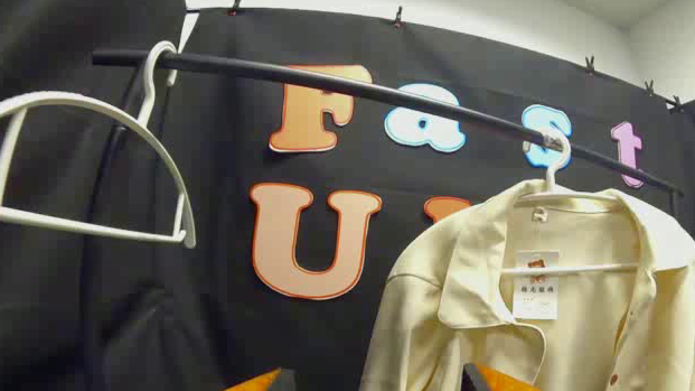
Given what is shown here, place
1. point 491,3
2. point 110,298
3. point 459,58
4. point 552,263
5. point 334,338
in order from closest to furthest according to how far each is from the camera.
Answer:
point 552,263, point 110,298, point 334,338, point 459,58, point 491,3

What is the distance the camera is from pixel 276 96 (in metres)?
0.956

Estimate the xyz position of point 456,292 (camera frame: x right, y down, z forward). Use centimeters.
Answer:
(10.8, 11.1, 33.4)

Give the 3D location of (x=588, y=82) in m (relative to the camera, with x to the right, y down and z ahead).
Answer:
(0.855, -0.480, 1.020)

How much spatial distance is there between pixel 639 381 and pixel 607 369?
0.057 m

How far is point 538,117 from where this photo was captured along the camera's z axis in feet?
3.157

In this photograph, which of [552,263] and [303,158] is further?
[303,158]

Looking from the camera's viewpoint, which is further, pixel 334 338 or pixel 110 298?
pixel 334 338

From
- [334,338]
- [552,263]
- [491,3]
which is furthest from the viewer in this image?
[491,3]

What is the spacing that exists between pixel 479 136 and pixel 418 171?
22.8cm

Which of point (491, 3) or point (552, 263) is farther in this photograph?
point (491, 3)

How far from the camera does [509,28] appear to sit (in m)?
1.562

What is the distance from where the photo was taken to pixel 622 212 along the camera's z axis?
1.060 feet

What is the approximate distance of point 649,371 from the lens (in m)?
0.241

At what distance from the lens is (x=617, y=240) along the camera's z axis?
1.042ft

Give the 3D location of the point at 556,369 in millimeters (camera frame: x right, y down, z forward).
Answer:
(218, 209, 289)

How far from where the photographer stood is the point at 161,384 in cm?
67.8

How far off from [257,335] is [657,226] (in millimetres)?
857

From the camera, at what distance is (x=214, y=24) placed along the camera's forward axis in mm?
1023

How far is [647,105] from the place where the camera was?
1015 mm

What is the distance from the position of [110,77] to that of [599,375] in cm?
104.3

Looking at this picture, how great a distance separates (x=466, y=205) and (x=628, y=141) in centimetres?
73.2

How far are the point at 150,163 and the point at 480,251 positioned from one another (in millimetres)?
852
